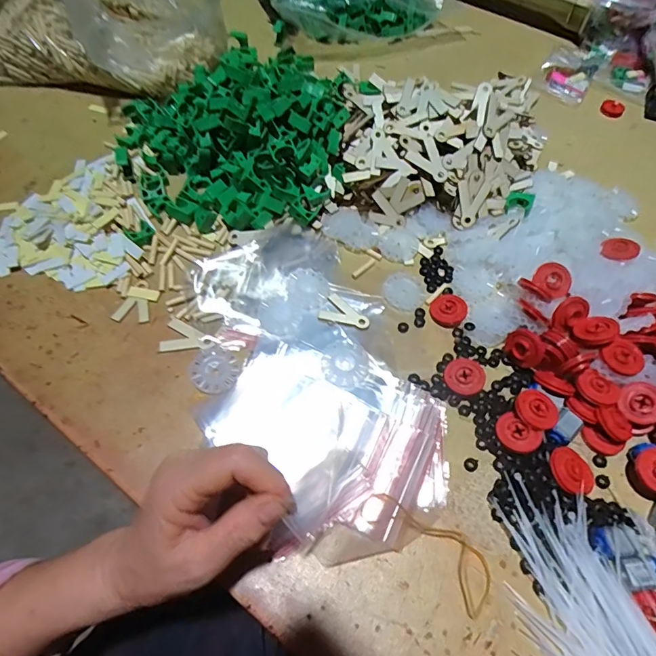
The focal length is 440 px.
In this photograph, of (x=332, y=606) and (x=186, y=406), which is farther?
(x=186, y=406)

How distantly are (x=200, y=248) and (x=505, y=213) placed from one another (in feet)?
0.985

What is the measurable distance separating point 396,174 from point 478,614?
1.222 ft

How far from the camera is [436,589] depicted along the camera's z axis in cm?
29.1

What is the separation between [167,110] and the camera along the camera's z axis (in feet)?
1.587

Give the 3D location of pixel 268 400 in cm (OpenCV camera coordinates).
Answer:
(-4.6, 5.6, 34.2)

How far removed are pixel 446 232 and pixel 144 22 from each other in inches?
18.49

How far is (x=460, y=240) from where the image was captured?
430mm

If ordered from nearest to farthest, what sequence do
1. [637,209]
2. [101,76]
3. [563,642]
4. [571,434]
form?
[563,642], [571,434], [637,209], [101,76]

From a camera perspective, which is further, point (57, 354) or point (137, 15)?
point (137, 15)

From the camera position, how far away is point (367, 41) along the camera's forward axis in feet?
2.040

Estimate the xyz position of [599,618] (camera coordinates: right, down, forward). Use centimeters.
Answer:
(17.4, 18.6, 27.9)

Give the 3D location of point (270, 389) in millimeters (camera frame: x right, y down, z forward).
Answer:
(-46, 49, 348)

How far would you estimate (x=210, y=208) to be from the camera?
1.420 feet

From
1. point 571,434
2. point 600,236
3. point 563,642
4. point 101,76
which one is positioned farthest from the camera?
point 101,76

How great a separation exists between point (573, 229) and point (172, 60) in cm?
49.1

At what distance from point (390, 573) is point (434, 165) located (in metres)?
0.359

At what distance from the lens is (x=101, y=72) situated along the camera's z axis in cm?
52.4

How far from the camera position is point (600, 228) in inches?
16.84

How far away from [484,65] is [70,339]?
625 mm

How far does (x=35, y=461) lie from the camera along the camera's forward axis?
0.960 metres

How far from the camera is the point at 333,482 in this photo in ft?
1.036

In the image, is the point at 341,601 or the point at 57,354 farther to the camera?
the point at 57,354
